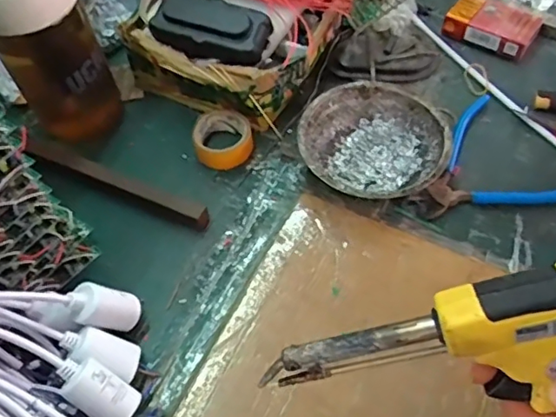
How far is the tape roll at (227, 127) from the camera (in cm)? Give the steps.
Endpoints: (192, 140), (254, 140)
Physical size ≈ 5.7 cm
Size in pixels = 254 - 192 = 62 px
Focal length ≈ 560 px
Depth = focal length * physical size / size in pixels = 560 * 5.7 / 62 = 51.5 cm
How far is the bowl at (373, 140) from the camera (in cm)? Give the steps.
Endpoints: (296, 140), (451, 140)
Physical size ≈ 13.5 cm
Size in pixels = 451 - 296 = 155 px
Depth = focal length * physical size / size in pixels = 560 * 13.5 / 155 = 48.8 cm
